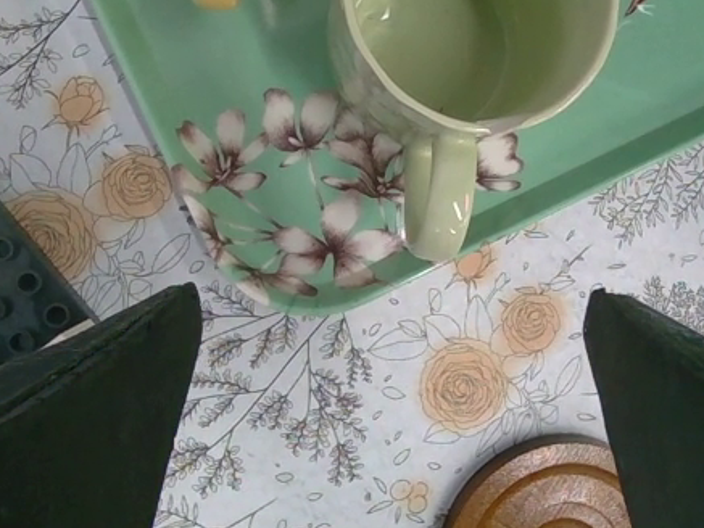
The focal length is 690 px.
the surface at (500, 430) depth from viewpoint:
12.0 inches
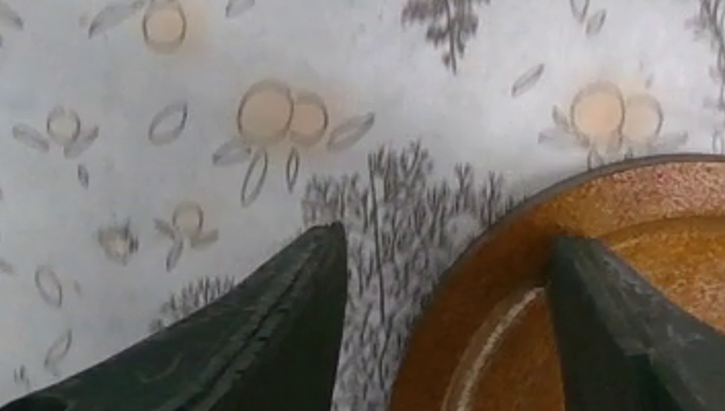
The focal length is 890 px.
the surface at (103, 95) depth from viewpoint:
6.5 inches
